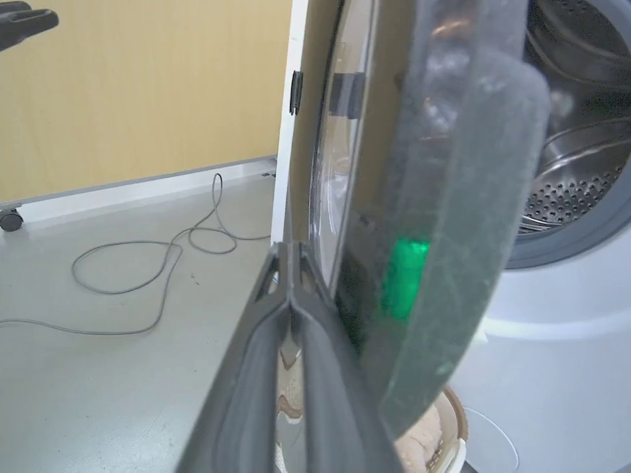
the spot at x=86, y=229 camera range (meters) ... 0.884
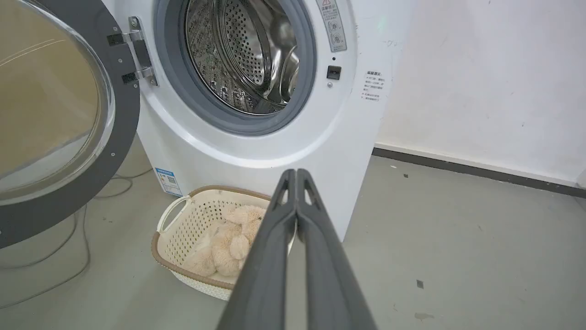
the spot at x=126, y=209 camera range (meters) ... 0.746
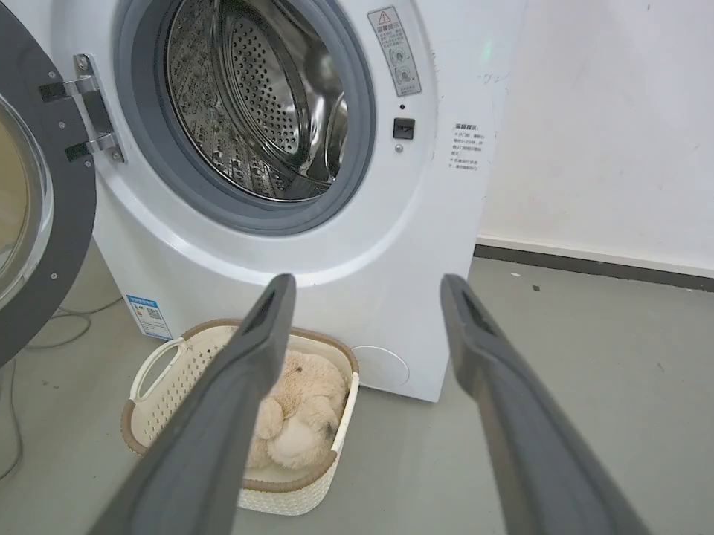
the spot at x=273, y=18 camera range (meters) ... 0.696
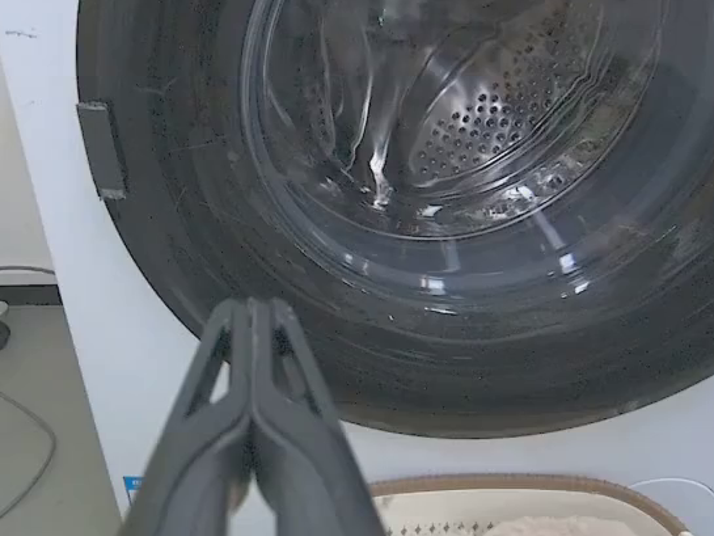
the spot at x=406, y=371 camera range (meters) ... 0.483
